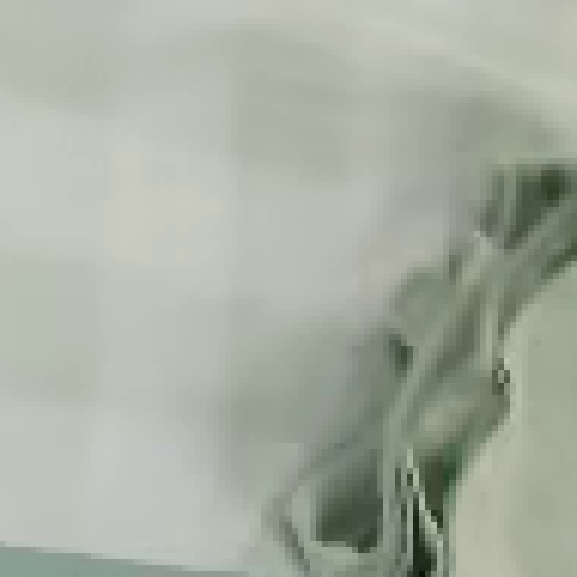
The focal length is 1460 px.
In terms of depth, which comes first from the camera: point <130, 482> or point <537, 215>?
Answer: Point <130, 482>
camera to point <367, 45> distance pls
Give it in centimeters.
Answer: About 46.5 centimeters
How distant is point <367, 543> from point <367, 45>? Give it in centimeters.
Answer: About 15.2 centimeters
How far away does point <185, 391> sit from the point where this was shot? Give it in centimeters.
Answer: About 41.3 centimeters
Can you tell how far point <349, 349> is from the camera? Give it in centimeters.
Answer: About 44.7 centimeters
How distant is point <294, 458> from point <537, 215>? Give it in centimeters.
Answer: About 12.5 centimeters
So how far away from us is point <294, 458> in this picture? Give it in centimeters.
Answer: About 43.1 centimeters
